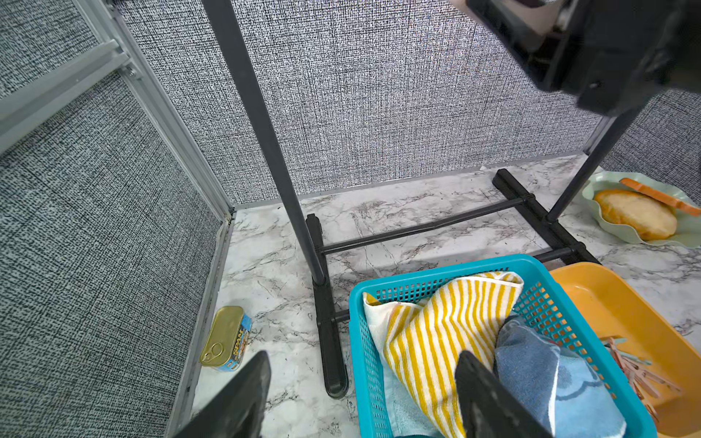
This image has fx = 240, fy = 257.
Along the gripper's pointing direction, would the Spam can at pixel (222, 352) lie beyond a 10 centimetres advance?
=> yes
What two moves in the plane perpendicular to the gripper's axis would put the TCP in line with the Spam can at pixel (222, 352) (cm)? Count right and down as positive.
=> -22.9, 28.1
